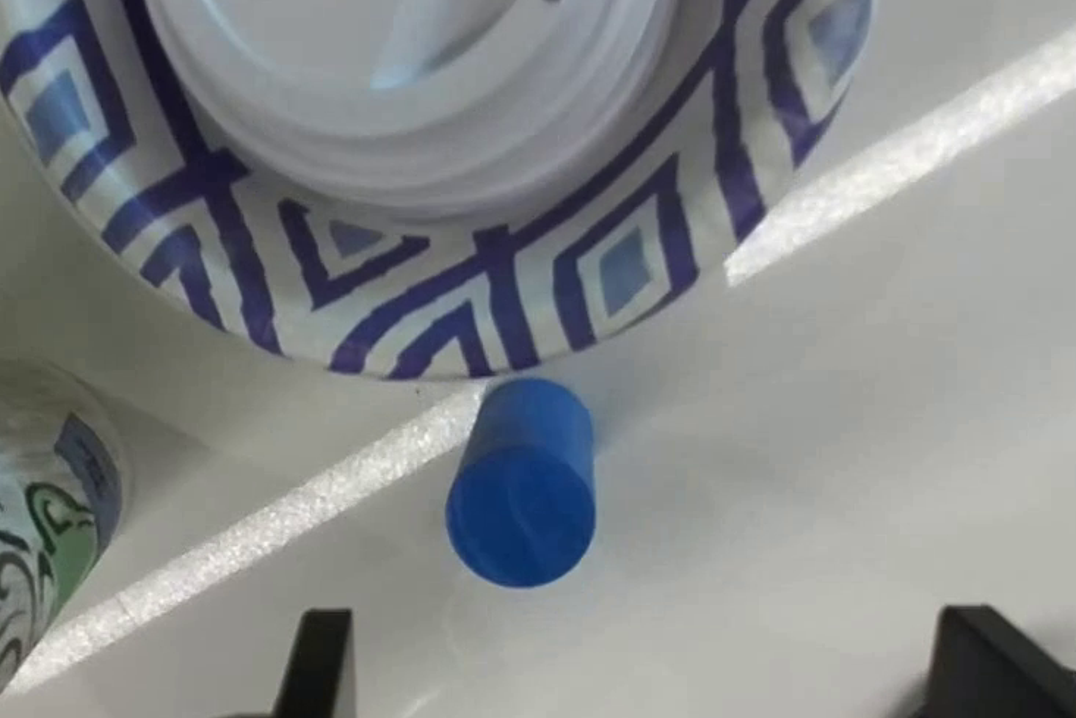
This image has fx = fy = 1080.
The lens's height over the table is 26.5 centimeters.
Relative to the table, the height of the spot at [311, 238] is 6.4 centimeters.
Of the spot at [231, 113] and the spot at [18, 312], the spot at [18, 312] is lower.
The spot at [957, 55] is 0.0 centimeters above the table.
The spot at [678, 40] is 5.8 centimeters above the table.
